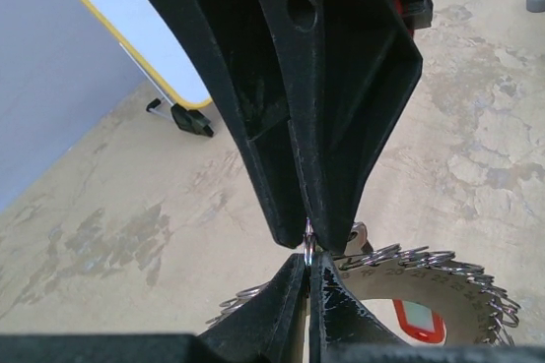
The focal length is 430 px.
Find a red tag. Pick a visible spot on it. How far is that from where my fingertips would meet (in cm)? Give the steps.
Where the fingertips would meet: pixel (311, 262), depth ≈ 14.8 cm
Red tag: pixel (419, 318), depth ≈ 19.4 cm
Forward = object depth - fingertip depth = 19.4 - 14.8 = 4.6 cm
Right of the fingertips ≈ 4.7 cm
Down from the fingertips ≈ 3.4 cm
Distance = sqrt(forward^2 + right^2 + down^2) = sqrt(4.6^2 + 4.7^2 + 3.4^2) = 7.4 cm
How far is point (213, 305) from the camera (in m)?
0.351
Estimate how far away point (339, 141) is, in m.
0.134
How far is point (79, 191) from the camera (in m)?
0.540
